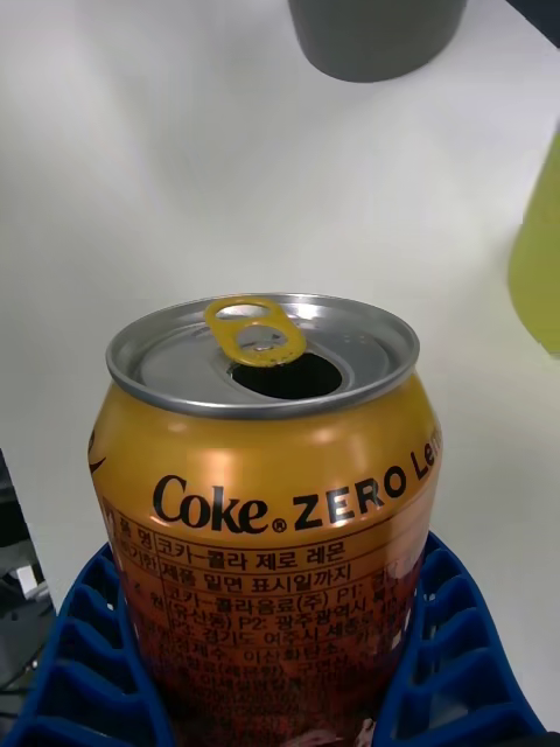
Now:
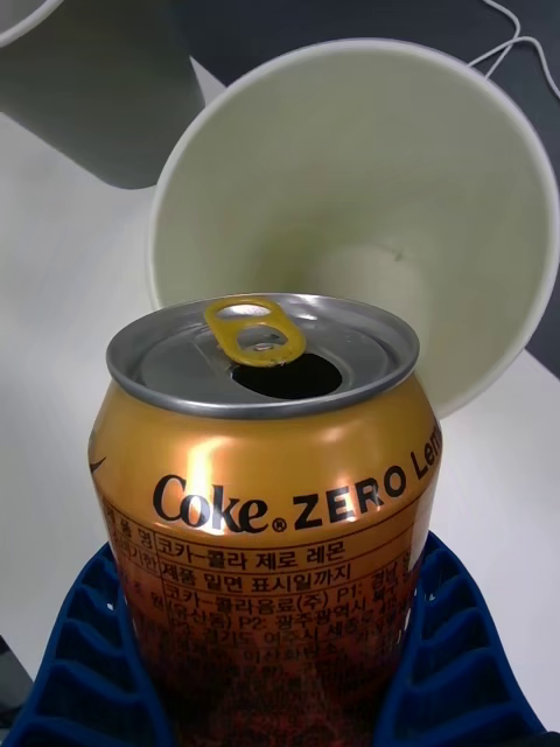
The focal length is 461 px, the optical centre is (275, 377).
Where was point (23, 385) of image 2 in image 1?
[158, 274]
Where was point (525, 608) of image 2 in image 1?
out of view
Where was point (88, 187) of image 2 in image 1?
[294, 74]
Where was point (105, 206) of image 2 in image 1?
[311, 96]
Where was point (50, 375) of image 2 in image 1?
[195, 268]
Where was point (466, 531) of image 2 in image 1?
out of view
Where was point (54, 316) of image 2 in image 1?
[216, 204]
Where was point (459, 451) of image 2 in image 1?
out of view
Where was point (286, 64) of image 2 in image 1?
out of view
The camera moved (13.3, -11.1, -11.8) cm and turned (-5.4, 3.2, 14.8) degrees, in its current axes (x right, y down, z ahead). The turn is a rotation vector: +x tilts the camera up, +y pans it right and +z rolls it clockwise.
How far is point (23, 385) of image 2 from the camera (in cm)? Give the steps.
In image 1: (158, 274)
Lens distortion: small
Corrected for the turn = (158, 274) rotated by (5.4, -3.2, -14.8) degrees = (98, 264)
Shift in y = 264 - 385 = -121 px
Pixels from centre = 264 - 377 = -113 px
Depth = (focal length · move down - pixels from centre · move ahead) / shift = (461 · (-11.1) - (-113) · (-11.8)) / (-121) = (-5117.1 - 1333.4) / (-121) = -6450.5 / (-121) = 53.3 cm
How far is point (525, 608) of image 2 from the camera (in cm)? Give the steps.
In image 1: out of view, so can't triangulate
Depth ≈ 40.7 cm
